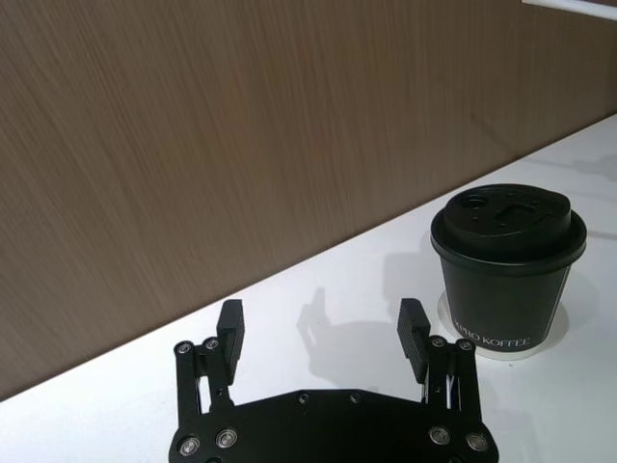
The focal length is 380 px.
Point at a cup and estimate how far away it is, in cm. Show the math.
Position in the image: (506, 240)
Edges: (431, 234), (562, 290)
Apparent span = sqrt((562 - 431)^2 + (290 - 234)^2) = 142 px
Physical span ≈ 8.6 cm
Distance = focal length * physical span / apparent span = 380 * 8.6 / 142 = 23.0 cm
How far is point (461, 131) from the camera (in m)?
0.474
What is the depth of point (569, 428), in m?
0.227
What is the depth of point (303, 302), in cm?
37.9
